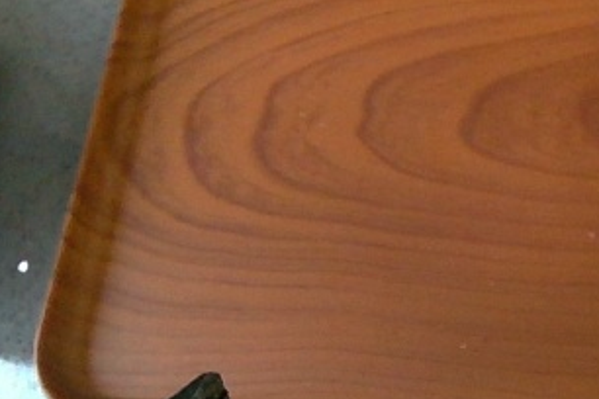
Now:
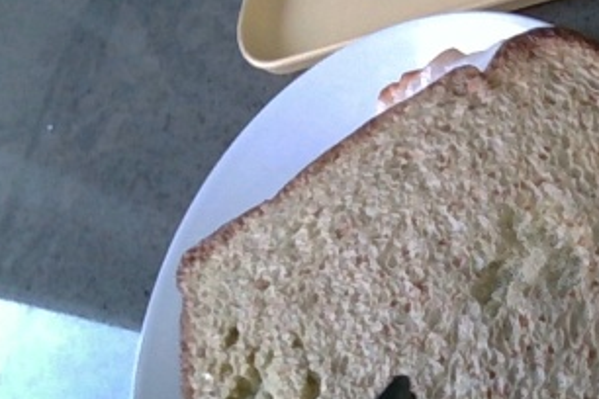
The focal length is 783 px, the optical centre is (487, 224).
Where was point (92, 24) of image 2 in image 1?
out of view
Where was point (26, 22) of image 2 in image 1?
out of view
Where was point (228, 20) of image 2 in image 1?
out of view
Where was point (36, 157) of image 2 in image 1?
out of view
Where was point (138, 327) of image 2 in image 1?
out of view
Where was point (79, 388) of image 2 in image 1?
out of view
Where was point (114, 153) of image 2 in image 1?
out of view
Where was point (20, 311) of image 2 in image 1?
out of view
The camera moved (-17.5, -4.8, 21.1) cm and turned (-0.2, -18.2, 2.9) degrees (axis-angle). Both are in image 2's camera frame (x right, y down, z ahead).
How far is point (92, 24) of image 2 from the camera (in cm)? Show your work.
Match in image 1: out of view, so can't triangulate
Depth by eye ≈ 45.6 cm
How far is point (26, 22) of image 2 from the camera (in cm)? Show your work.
Match in image 1: out of view, so can't triangulate
Depth by eye ≈ 51.0 cm
